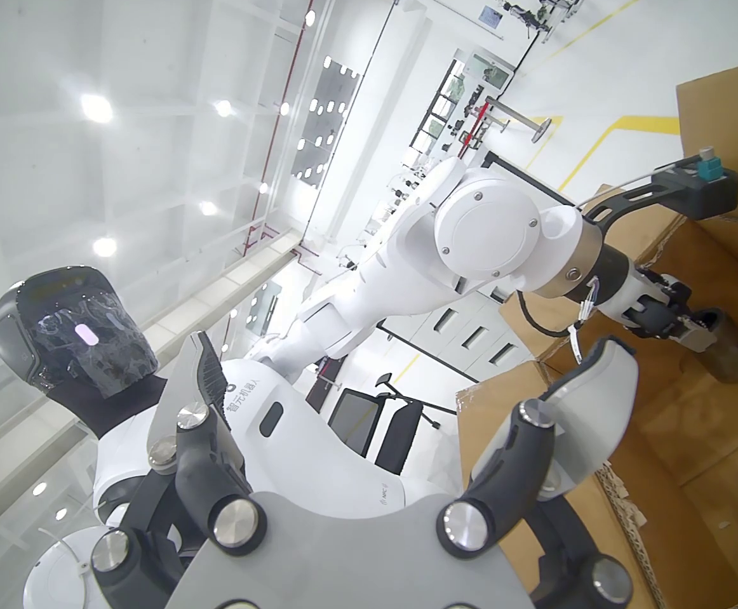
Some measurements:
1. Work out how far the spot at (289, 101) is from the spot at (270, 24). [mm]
1149 millimeters
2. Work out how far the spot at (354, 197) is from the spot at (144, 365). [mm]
5622 millimeters
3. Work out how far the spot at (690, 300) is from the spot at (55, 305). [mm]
791 millimeters
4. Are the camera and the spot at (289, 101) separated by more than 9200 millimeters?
No
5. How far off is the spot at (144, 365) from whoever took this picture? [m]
0.468 meters
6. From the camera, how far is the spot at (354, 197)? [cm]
572.6 centimeters
